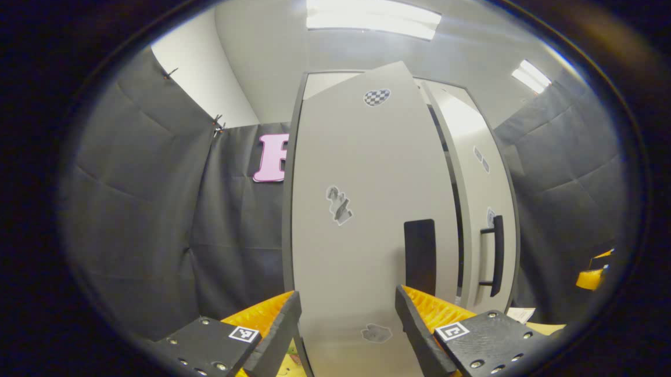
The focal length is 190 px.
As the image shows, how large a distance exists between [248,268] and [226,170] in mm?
637

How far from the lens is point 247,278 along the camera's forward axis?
0.752m

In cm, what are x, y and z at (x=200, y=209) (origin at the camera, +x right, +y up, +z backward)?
(-75.8, -11.8, -83.5)

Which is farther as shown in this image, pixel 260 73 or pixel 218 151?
pixel 260 73

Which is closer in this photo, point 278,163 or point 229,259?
point 229,259

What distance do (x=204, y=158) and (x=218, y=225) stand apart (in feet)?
1.643

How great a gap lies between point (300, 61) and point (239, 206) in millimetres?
2049

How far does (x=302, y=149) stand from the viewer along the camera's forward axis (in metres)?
0.388

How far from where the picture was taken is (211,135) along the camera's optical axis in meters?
1.030

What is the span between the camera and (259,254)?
811 mm

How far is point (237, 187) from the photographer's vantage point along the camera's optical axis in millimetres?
934

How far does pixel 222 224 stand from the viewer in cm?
83.4

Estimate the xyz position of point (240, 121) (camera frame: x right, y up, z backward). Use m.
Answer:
(-1.282, 1.027, -2.108)

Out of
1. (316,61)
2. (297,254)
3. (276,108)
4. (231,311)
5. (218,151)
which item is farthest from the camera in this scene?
(276,108)

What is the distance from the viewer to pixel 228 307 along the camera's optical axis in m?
0.658

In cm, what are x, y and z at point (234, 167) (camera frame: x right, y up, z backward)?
(-60.0, 14.8, -98.1)

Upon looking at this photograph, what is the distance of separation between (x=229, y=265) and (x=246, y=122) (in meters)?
2.307

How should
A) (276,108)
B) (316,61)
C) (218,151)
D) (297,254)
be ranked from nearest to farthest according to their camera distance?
1. (297,254)
2. (218,151)
3. (316,61)
4. (276,108)

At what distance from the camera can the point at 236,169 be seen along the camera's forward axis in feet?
3.212

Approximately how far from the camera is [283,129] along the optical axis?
115.4 centimetres

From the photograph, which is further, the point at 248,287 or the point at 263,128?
the point at 263,128

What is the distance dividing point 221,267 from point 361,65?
2562mm

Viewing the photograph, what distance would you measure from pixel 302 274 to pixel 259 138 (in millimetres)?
1044
